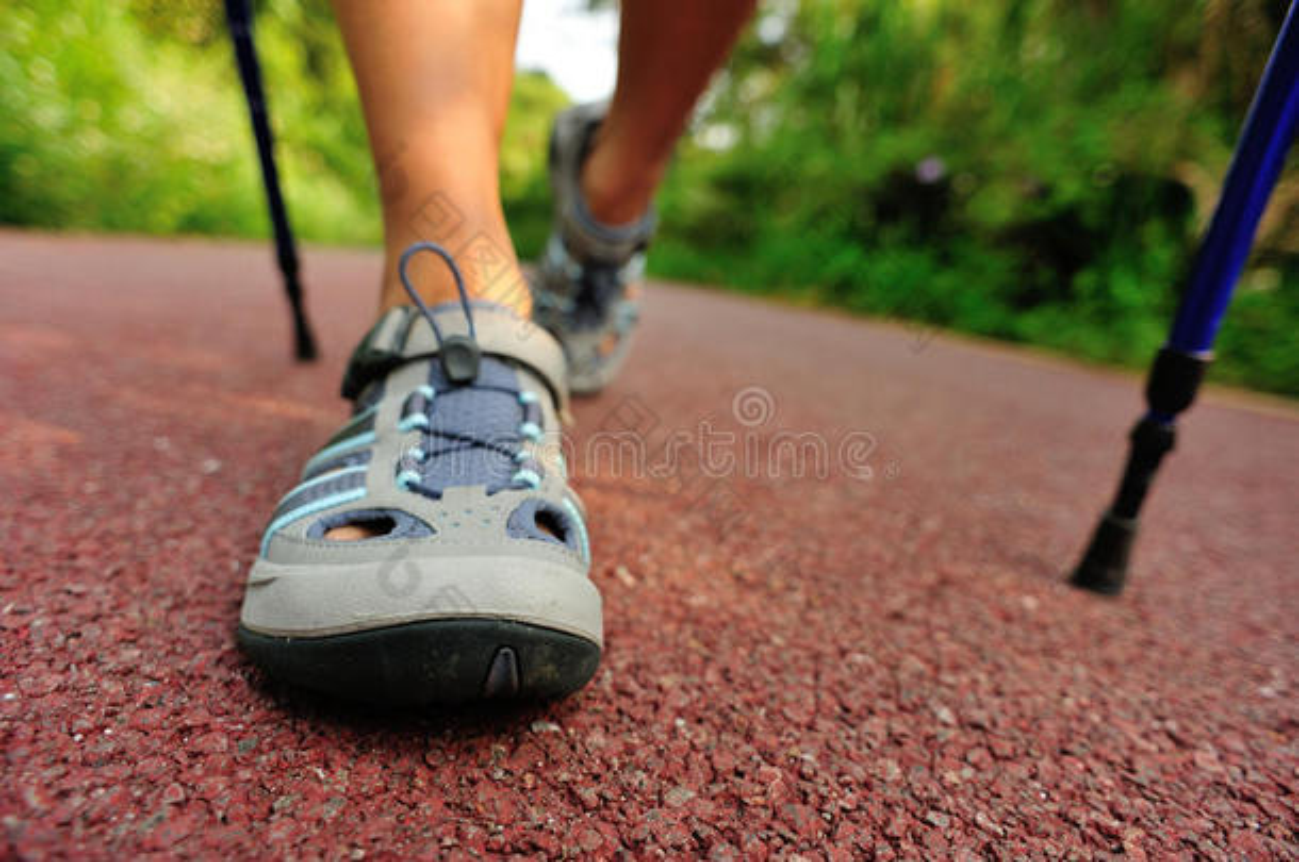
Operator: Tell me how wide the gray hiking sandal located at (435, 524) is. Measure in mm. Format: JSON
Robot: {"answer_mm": 94}
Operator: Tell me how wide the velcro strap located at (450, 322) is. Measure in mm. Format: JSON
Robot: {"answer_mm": 23}
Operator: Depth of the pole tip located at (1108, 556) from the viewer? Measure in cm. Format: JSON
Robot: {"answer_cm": 38.1}
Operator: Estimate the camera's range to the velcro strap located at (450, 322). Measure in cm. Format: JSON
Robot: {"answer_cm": 30.6}
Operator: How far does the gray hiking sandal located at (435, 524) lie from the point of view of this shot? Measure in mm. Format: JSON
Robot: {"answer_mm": 247}
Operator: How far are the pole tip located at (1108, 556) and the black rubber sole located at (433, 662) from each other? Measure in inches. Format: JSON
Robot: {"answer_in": 12.7}
